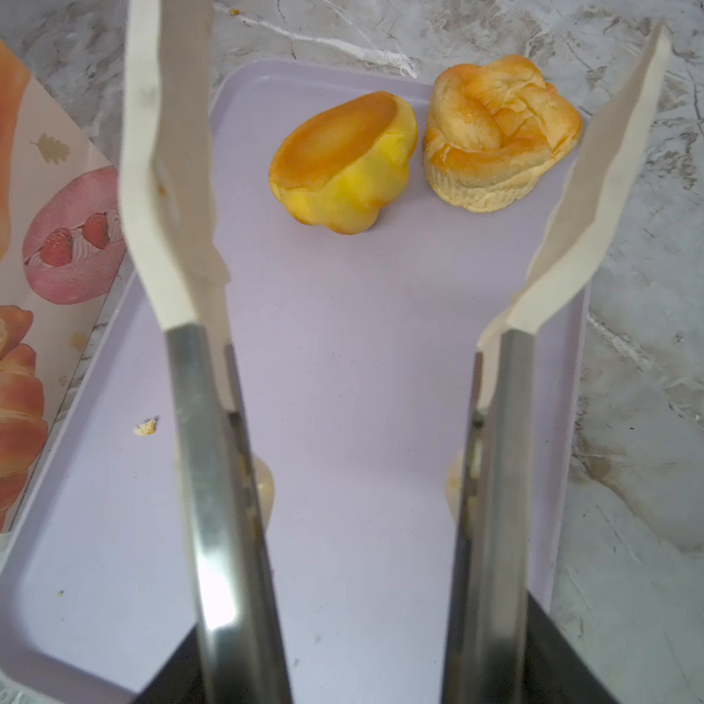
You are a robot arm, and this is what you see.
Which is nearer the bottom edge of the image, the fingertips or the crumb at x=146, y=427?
the fingertips
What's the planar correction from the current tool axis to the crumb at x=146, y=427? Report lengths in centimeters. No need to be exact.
left by 13 centimeters; down by 5 centimeters
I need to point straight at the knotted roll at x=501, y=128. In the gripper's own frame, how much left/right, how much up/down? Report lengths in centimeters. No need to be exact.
right by 8 centimeters; up by 9 centimeters
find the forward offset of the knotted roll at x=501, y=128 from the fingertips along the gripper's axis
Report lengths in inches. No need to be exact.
about 8 inches
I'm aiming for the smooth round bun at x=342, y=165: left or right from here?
left
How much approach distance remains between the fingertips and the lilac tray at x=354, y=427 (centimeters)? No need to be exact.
about 12 centimeters
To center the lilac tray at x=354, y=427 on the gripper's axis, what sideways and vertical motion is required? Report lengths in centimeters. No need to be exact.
left by 1 centimeter; down by 5 centimeters
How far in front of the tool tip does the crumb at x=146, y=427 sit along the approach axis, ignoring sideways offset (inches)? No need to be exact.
about 5 inches
